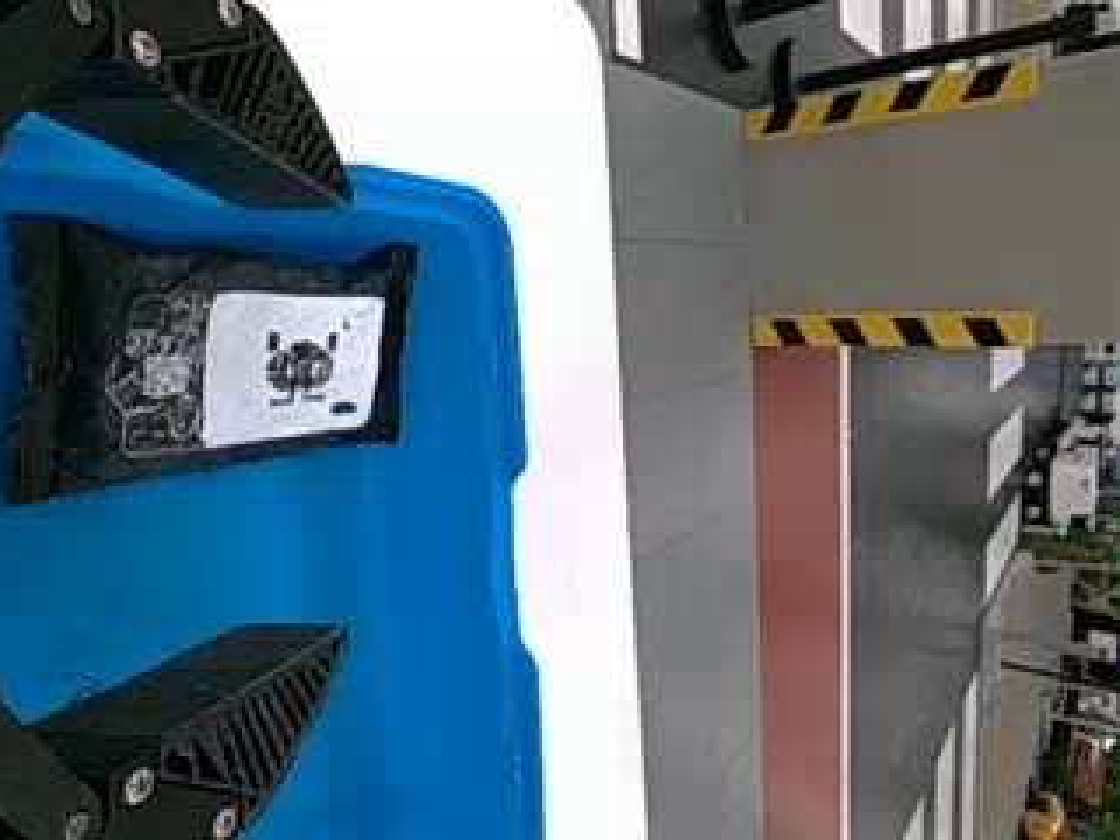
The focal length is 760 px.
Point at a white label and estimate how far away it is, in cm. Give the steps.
Position in the image: (292, 344)
Endpoints: (208, 371), (376, 371)
Apparent size = 376 - 208 = 168 px
Actual size ~ 6.3 cm
Depth = focal length * actual size / apparent size = 760 * 6.3 / 168 = 28.5 cm
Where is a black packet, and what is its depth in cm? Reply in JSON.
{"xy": [211, 358], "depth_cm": 25.4}
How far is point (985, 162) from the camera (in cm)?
195.3
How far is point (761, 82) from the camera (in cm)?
241.5
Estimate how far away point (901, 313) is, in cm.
212.4
